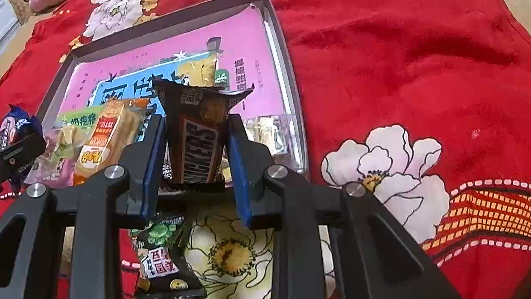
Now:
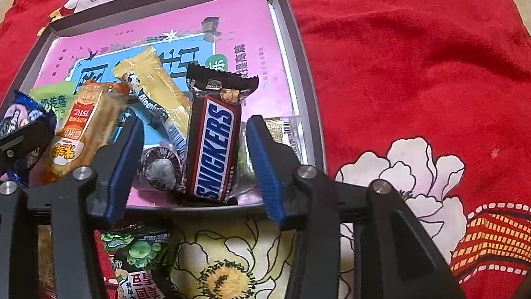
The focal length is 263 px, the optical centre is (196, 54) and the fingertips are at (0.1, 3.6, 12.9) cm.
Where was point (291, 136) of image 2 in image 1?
[280, 131]
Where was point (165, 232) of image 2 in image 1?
[180, 216]
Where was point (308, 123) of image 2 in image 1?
[296, 121]
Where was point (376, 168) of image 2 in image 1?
[356, 154]
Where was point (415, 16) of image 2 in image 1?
[394, 19]
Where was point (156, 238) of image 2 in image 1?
[172, 221]
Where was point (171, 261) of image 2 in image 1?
[185, 242]
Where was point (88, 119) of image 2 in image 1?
[113, 129]
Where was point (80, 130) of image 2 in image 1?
[106, 138]
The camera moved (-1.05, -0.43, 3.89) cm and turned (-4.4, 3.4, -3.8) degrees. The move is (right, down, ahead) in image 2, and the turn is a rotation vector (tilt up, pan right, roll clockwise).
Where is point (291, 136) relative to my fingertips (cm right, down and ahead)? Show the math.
Same point in image 1: (280, 131)
Lens distortion: too large to triangulate
Depth ≈ 13.3 cm
Right of the camera ≈ 5.2 cm
Down from the camera ≈ 4.5 cm
From the fingertips = (right, down, depth) − fingertips = (5.2, 4.5, 13.3) − (0.1, 3.6, 12.9) = (5.1, 0.9, 0.4) cm
Would closing now pinch that exact spot? no
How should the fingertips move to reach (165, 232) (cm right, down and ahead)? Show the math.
Same point in image 1: (180, 216)
Lens distortion: too large to triangulate
Depth ≈ 12.8 cm
Right of the camera ≈ -1.9 cm
Down from the camera ≈ 10.4 cm
From the fingertips = (right, down, depth) − fingertips = (-1.9, 10.4, 12.8) − (0.1, 3.6, 12.9) = (-2.0, 6.8, -0.1) cm
Would closing now pinch that exact spot? no
